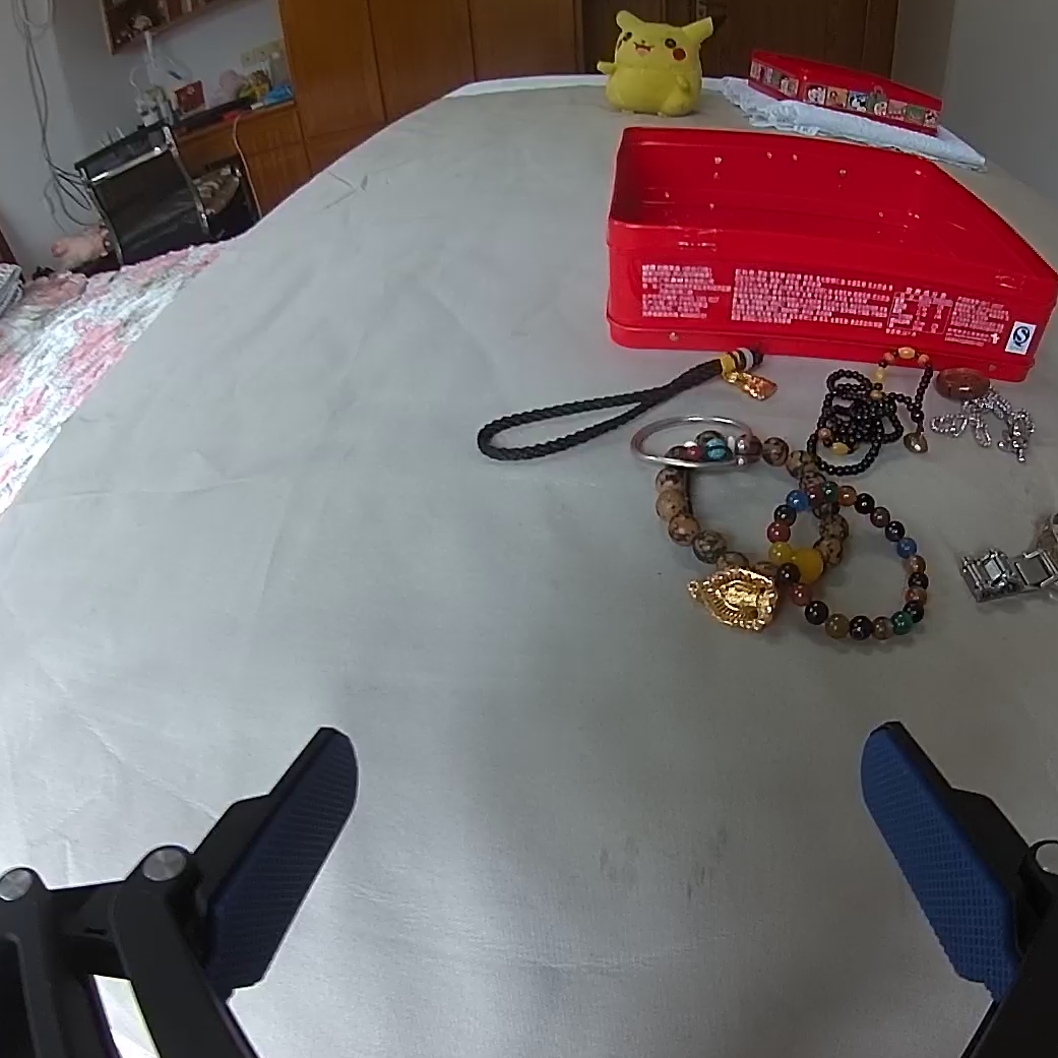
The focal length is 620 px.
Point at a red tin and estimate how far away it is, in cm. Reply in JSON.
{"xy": [814, 266], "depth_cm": 26.3}
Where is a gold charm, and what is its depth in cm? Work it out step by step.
Position in the image: (738, 602)
Edges: (688, 587), (778, 605)
Size in pixels = √((778 - 688)² + (605 - 587)²) = 92 px
True size ≈ 3.0 cm
Distance from the camera = focal length · true size / size in pixels = 620 · 3.0 / 92 = 20.2 cm
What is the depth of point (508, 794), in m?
0.165
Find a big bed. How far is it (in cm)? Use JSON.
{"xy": [306, 470], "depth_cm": 25.2}
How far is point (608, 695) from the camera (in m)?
0.184
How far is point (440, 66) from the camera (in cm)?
168.8
